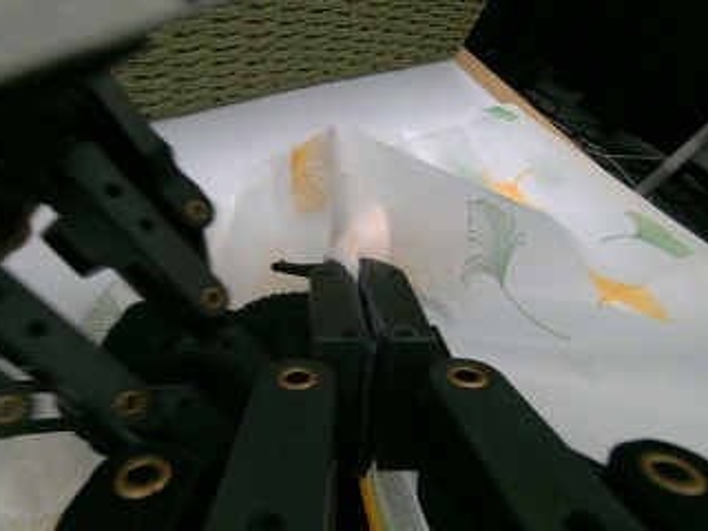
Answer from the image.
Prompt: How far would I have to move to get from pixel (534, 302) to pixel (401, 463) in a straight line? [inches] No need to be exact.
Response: 9 inches

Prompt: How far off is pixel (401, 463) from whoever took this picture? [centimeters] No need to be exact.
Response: 8 centimeters

